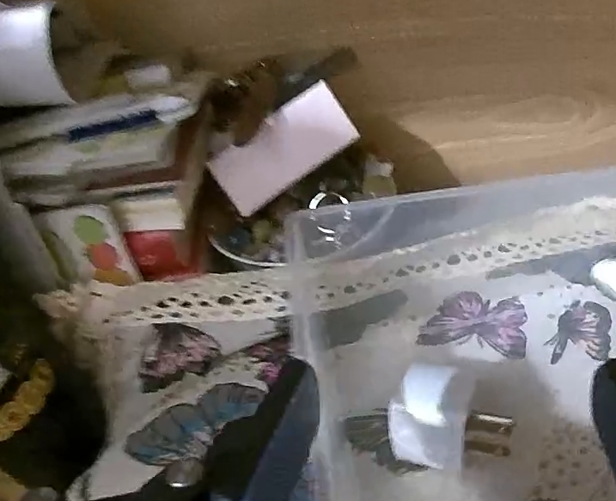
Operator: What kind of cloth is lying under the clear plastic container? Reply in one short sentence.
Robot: It is a pale cloth printed with butterflies and edged with lace.
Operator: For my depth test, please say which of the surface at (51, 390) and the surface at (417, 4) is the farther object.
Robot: The surface at (417, 4)
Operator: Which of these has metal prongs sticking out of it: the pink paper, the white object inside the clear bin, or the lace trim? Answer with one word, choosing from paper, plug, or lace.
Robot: Plug
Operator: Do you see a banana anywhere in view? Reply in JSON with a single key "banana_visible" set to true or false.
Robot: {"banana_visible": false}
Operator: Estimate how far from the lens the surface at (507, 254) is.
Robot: ~11.3 inches
